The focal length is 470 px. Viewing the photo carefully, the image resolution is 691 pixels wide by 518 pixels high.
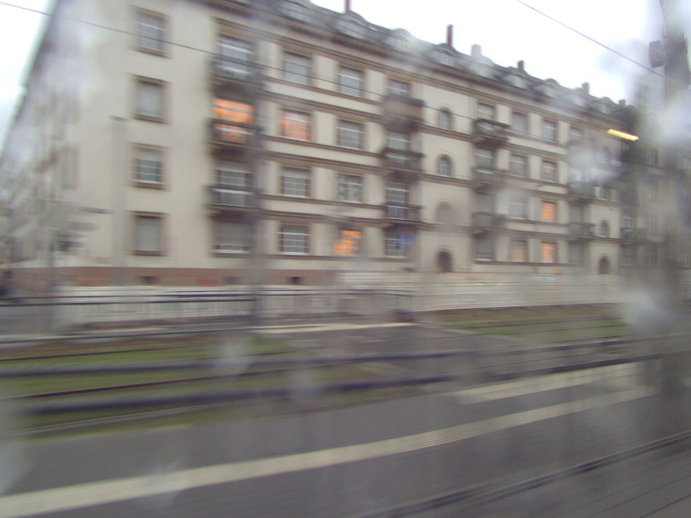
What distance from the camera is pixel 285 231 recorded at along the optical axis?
26.9 m

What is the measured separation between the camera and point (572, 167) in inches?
1602

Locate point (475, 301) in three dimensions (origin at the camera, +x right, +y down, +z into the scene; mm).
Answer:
(5178, 1648, 18772)

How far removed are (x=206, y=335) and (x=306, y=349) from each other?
280 cm

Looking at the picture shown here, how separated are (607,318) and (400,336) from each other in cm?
707

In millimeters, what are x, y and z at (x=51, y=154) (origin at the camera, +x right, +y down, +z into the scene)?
(-16804, -5740, 27037)

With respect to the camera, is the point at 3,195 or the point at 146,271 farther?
the point at 3,195

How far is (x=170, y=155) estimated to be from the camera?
23574mm

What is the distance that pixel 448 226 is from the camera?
32.9 m

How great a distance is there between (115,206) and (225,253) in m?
5.65

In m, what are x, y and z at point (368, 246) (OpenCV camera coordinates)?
(1.47, -0.72, 29.51)

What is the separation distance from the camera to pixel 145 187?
23.0m

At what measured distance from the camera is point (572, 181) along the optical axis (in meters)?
39.3

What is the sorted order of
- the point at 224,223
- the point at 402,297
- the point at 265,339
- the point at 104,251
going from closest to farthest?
the point at 265,339, the point at 402,297, the point at 104,251, the point at 224,223

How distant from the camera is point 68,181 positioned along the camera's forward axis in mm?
22890

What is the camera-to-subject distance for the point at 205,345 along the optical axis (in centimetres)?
927

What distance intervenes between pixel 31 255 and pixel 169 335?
30.1 m

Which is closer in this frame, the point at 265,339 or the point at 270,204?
the point at 265,339

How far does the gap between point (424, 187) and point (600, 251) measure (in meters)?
20.5

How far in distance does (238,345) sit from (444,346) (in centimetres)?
1004

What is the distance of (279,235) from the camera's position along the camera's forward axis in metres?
26.7

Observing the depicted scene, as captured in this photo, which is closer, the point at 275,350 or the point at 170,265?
the point at 275,350

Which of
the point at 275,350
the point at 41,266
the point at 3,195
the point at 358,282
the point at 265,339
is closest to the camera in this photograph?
the point at 275,350
